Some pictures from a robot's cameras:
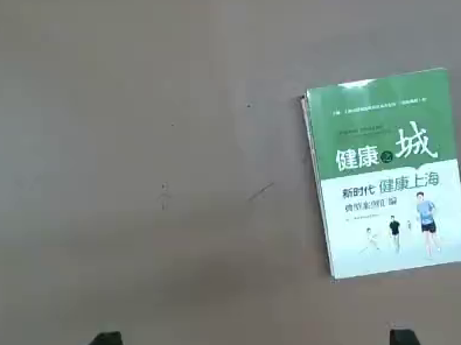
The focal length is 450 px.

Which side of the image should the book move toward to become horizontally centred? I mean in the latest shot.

left

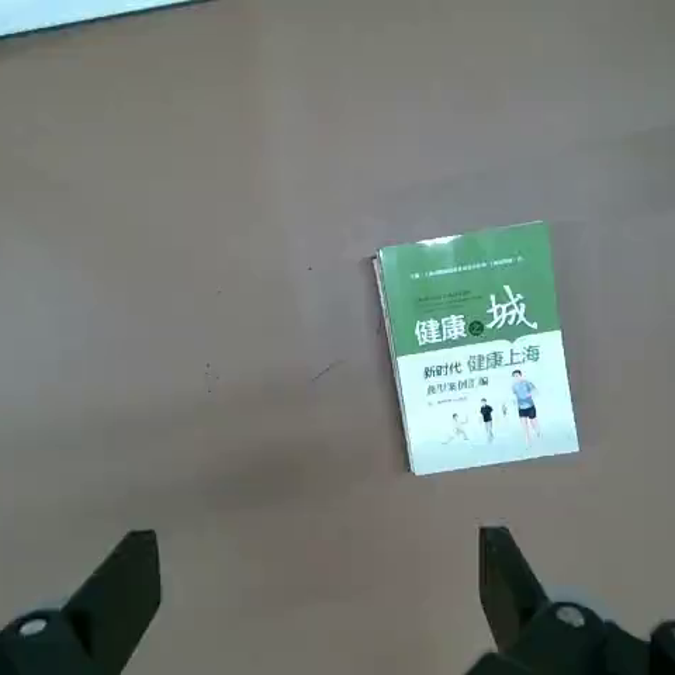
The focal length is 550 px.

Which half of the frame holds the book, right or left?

right

